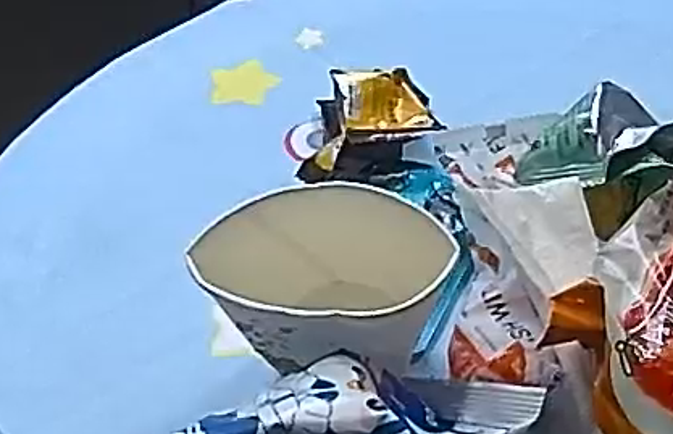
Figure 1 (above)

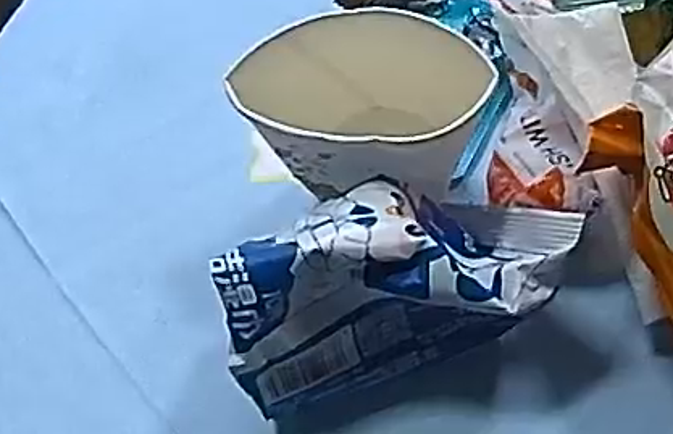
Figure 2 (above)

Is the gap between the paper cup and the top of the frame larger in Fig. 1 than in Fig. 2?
yes
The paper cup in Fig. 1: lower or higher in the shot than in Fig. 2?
lower
